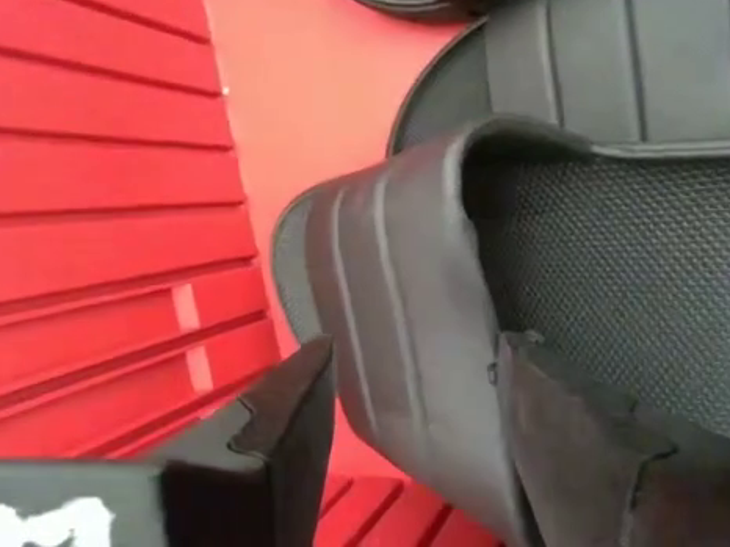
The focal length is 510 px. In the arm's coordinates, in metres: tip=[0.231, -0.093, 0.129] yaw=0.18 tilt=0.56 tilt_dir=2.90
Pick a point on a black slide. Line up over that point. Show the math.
Black slide: pixel (636, 61)
Where the gripper would land: (444, 336)
Error right in the image: about 0.035 m
Error up in the image: about 0.076 m
Image right, in the arm's axes = (cos(yaw), sin(yaw)) = (cos(0.18), sin(0.18)) = (0.984, 0.179)
Image up, in the arm's axes = (-sin(yaw), cos(yaw)) = (-0.179, 0.984)
Move = error right * image right + error up * image up = 0.035 * (0.984, 0.179) + 0.076 * (-0.179, 0.984) = (0.021, 0.081) m
Target = tip + move = (0.231, -0.093) + (0.021, 0.081) = (0.252, -0.012) m
Distance to move = sqrt(0.021^2 + 0.081^2) = 0.084 m
Lined up already (within 0.02 m)? 0.084 >= 0.02, so no
